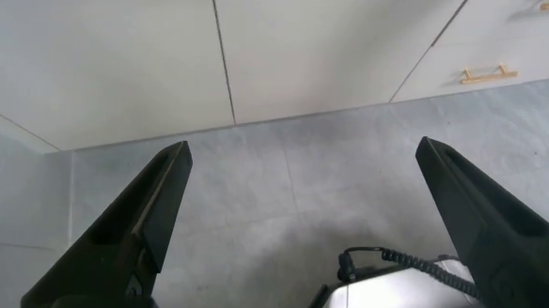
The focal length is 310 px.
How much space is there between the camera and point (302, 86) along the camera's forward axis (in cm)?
59.0

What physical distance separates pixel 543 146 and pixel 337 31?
816 mm

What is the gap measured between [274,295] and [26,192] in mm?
537

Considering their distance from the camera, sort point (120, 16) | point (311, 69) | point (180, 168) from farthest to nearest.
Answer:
point (311, 69) → point (120, 16) → point (180, 168)

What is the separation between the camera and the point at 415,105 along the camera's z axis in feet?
2.89

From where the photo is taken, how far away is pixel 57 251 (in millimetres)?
647

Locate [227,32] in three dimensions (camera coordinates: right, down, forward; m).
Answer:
(-0.063, -0.165, 0.421)

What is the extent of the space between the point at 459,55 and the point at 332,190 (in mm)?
406

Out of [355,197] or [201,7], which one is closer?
[201,7]

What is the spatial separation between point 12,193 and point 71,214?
0.587ft

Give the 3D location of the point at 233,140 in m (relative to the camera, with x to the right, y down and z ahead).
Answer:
(-0.105, -0.034, 0.788)

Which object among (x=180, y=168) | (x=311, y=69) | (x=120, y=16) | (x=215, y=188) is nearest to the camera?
(x=180, y=168)

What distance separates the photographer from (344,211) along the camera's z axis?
0.76m

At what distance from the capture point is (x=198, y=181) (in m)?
0.75

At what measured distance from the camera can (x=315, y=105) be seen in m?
0.68

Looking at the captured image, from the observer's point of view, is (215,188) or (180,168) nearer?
(180,168)

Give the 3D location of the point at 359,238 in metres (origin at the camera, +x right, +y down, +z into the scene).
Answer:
(0.209, 0.209, 0.740)

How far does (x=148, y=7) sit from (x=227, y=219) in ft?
1.63

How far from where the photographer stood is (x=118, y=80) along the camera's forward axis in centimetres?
46.6

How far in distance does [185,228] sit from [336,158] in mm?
414

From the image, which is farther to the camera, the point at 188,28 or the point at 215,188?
the point at 215,188

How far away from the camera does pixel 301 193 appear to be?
2.512ft

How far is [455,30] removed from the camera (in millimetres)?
532
